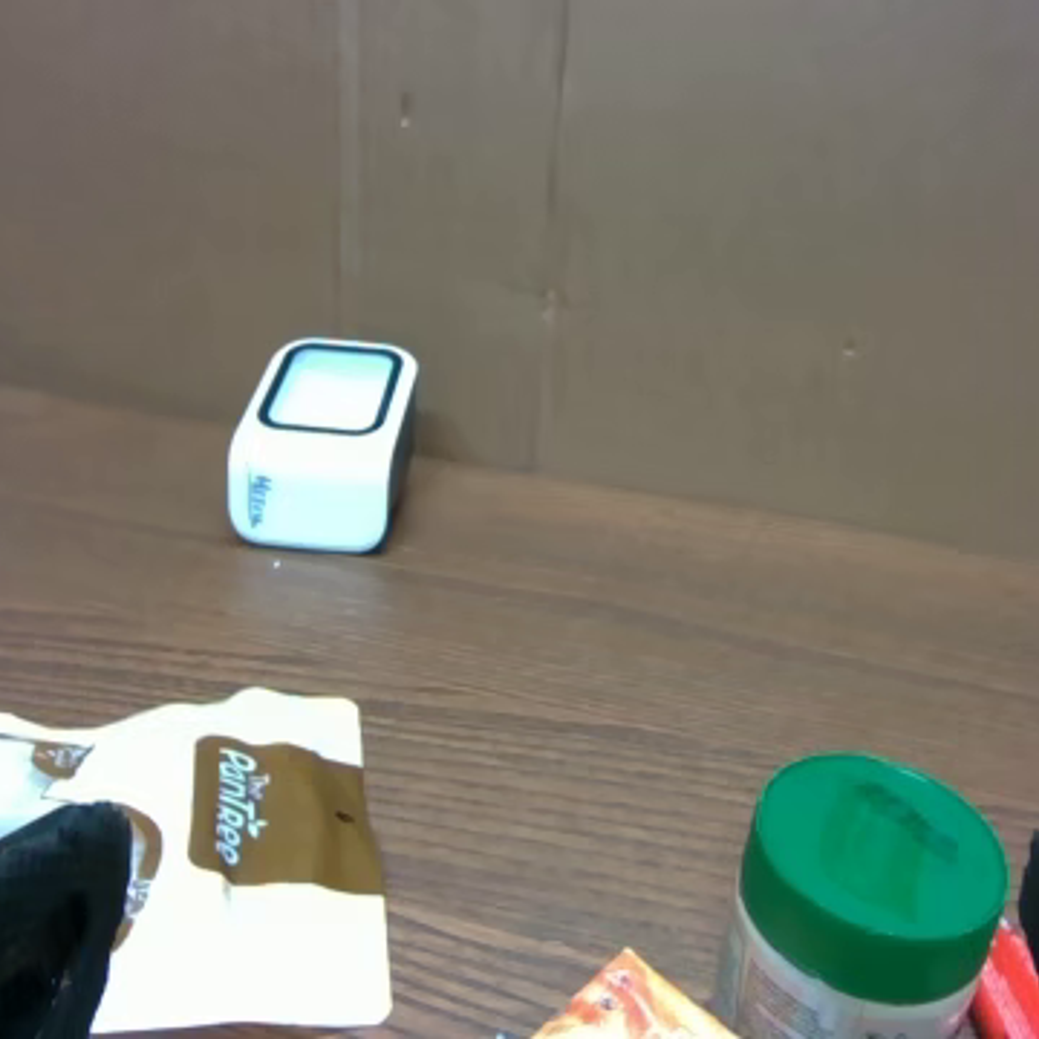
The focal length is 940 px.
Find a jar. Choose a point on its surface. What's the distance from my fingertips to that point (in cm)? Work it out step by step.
Where the fingertips would meet: at (578, 859), depth: about 9.5 cm
Jar: at (873, 881), depth: about 23.6 cm
Ahead = object depth - fingertip depth = 23.6 - 9.5 = 14.1 cm
Right of the fingertips: about 7.4 cm
Down from the fingertips: about 5.8 cm
Straight-line distance = sqrt(ahead^2 + right^2 + down^2) = sqrt(14.1^2 + 7.4^2 + 5.8^2) = 16.9 cm
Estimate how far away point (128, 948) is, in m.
0.272
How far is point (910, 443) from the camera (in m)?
0.583
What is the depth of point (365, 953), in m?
0.292
